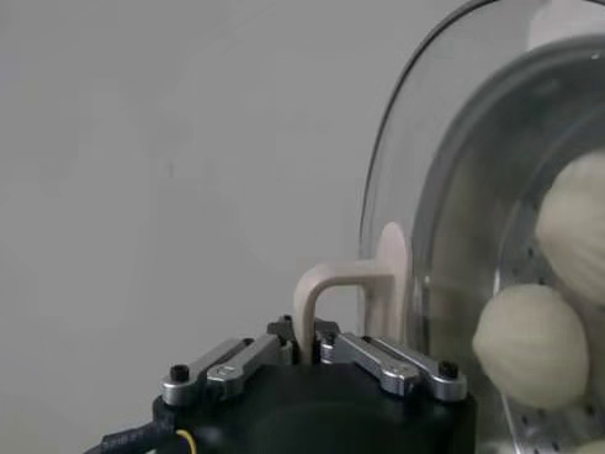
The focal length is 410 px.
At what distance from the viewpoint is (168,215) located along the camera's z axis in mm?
503

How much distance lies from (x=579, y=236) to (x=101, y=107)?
0.51 metres

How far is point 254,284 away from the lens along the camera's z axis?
0.51m

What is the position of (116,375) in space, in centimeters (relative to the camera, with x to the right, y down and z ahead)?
(-25.0, 19.9, 52.5)

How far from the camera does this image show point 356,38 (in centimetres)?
48.5

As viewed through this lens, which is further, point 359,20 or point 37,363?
point 37,363

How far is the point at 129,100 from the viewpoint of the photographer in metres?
0.49

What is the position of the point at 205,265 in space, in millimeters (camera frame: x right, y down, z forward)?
(-124, 49, 506)

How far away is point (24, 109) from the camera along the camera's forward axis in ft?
1.66

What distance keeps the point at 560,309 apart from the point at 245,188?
1.140ft

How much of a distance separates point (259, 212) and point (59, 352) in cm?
33.9

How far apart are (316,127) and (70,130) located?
1.033ft

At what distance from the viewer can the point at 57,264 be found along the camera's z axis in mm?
522

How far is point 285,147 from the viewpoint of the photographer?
49.5 centimetres

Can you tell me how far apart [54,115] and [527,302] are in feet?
1.82

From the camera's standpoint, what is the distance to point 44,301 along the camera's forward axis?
528 mm

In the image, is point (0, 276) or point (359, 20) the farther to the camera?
point (0, 276)

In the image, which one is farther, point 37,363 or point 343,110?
point 37,363

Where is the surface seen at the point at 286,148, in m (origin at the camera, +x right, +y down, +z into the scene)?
(-0.020, -0.095, 0.495)

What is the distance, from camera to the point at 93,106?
1.635 feet

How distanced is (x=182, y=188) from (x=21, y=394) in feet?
1.24
